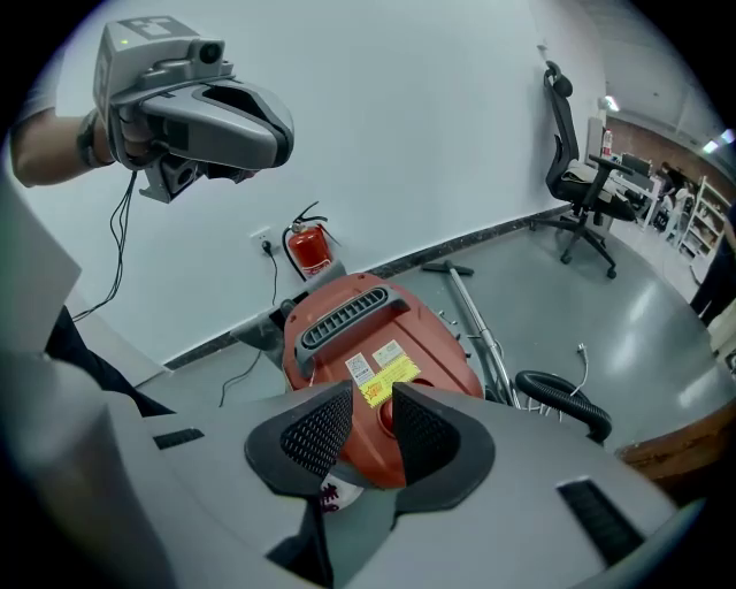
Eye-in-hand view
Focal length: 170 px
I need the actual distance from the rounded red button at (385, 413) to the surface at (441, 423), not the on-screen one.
My estimate is 92 millimeters.

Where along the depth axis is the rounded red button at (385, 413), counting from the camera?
About 139 millimeters from the camera.

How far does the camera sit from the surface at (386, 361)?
The camera is 172 millimeters from the surface at (386, 361).

